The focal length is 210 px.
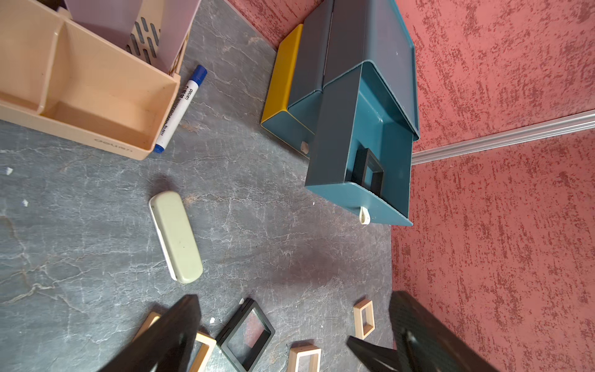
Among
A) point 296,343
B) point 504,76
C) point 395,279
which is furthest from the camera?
point 395,279

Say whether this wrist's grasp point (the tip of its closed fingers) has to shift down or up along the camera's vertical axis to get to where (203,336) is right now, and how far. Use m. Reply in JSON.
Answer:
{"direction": "down", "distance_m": 0.131}

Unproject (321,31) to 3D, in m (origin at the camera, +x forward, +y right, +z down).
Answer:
(0.348, 0.045, -0.238)

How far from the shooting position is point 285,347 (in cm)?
37.8

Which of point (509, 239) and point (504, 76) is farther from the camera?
point (509, 239)

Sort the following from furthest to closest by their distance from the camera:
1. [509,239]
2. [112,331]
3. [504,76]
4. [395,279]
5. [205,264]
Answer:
[395,279] > [509,239] > [504,76] > [205,264] > [112,331]

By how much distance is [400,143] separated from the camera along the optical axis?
1.246 feet

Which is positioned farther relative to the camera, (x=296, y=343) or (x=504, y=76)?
(x=504, y=76)

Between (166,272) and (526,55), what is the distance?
76.0cm

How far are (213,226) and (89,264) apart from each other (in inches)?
5.31

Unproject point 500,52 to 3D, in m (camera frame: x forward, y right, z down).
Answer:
(0.438, 0.433, -0.260)

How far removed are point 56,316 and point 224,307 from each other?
0.572 feet

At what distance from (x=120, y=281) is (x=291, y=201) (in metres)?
0.288

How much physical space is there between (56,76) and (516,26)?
68.5 centimetres

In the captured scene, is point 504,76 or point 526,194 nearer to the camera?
point 504,76

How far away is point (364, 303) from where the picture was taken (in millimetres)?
565

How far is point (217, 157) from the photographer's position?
33.4 centimetres

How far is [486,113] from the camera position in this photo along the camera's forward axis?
23.80 inches

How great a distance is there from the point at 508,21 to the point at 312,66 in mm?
387

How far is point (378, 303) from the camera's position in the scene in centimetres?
64.6

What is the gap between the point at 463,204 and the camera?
709mm

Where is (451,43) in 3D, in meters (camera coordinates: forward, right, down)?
(0.436, 0.328, -0.276)

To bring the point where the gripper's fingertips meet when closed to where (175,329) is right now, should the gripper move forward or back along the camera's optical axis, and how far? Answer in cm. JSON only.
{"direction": "back", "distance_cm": 1.8}

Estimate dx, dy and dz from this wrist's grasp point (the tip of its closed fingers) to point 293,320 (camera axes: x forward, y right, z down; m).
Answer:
(0.305, -0.003, 0.193)

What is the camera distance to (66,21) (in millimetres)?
158

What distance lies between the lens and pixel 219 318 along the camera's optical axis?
0.993 feet

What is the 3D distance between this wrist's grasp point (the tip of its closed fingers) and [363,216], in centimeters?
21.1
